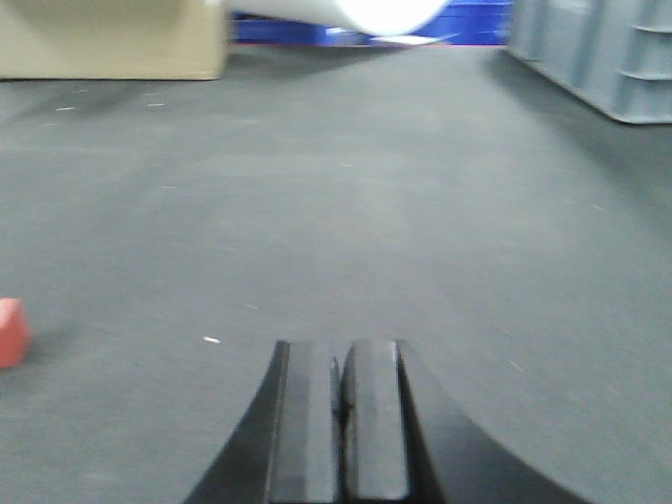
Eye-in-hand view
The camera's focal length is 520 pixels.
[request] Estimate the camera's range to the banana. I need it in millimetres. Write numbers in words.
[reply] not in frame
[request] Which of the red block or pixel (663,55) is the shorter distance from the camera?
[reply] the red block
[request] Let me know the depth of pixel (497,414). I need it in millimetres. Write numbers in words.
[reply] three hundred sixteen millimetres
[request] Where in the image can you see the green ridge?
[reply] green ridge not visible
